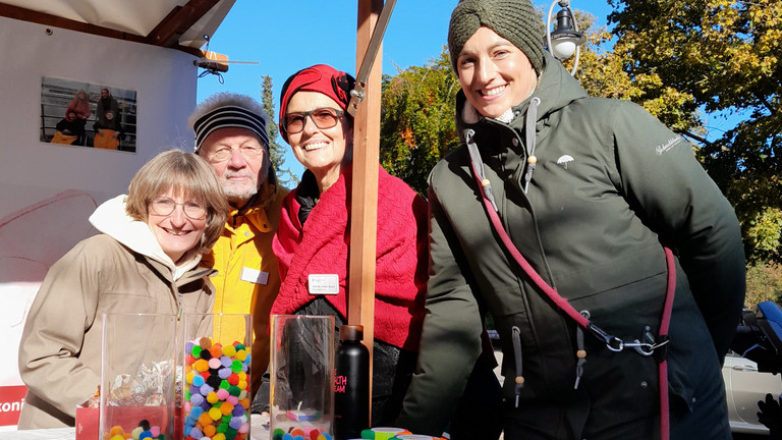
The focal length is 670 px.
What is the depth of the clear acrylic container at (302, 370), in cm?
134.5
